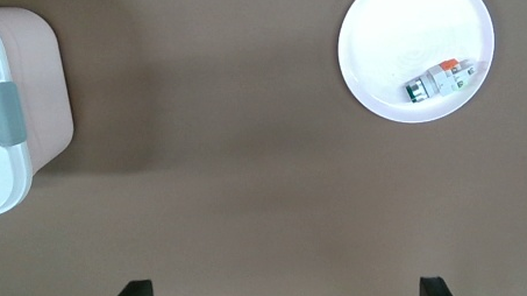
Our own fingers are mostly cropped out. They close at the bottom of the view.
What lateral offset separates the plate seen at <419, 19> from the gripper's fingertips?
right: 5.4 in
